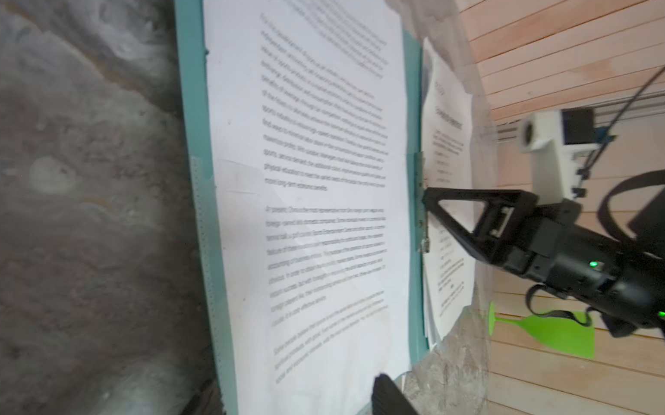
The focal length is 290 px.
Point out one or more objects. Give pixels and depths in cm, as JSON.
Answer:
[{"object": "metal clip", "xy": [419, 166], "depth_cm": 30.4}]

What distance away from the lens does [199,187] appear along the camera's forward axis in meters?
0.11

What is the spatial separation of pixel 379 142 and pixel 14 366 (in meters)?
0.23

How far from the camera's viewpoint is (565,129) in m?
0.28

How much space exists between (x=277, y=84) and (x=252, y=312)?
0.11 m

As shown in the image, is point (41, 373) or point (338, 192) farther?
point (338, 192)

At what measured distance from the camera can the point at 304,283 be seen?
158 mm

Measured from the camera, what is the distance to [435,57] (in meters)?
0.37

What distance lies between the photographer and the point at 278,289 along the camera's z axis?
0.14 m

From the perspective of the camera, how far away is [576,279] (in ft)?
0.88

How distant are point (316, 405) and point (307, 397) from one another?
12mm

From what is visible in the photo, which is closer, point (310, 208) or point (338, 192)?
point (310, 208)

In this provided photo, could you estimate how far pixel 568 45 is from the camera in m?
0.60

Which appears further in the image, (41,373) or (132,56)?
(132,56)

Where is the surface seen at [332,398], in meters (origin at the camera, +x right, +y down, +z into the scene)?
(0.000, 0.113, 0.177)

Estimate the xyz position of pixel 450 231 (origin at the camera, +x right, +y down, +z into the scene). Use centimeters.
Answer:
(10.8, 2.2, 28.6)

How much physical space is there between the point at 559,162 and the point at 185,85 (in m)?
0.30

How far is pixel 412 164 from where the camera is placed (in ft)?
0.97
